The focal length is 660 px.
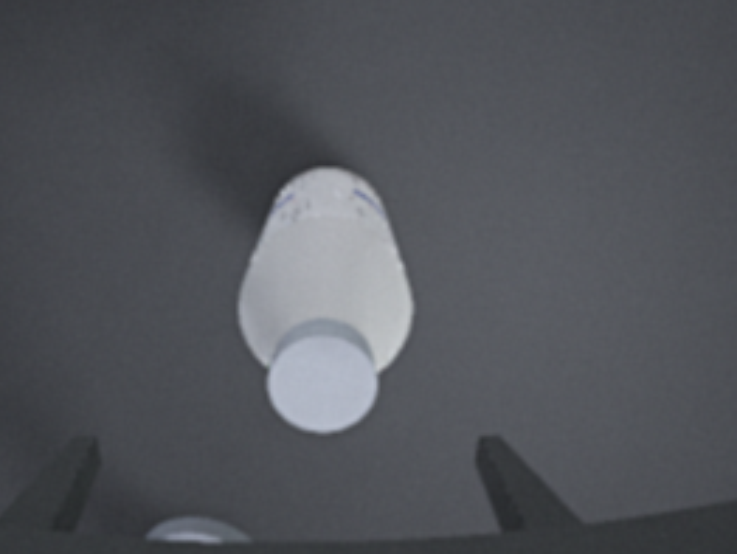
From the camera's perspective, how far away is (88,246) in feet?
1.160

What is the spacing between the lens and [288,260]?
217 mm

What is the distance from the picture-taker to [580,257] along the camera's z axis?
1.215ft

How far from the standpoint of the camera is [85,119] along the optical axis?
331 millimetres

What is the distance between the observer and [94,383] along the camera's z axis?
1.250 ft

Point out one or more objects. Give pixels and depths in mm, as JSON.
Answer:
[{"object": "bottle", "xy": [324, 288], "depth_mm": 204}]

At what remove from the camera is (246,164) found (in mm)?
344

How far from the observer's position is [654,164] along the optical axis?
0.355 meters
